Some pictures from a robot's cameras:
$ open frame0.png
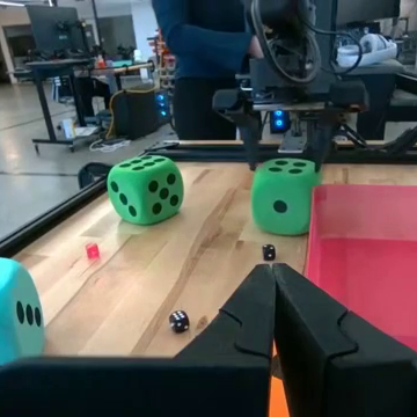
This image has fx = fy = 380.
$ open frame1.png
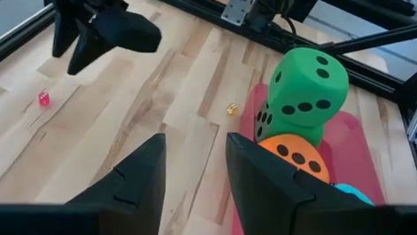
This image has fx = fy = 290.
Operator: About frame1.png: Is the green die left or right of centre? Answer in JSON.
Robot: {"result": "right"}
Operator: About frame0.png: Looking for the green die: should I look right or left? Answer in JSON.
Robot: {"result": "left"}
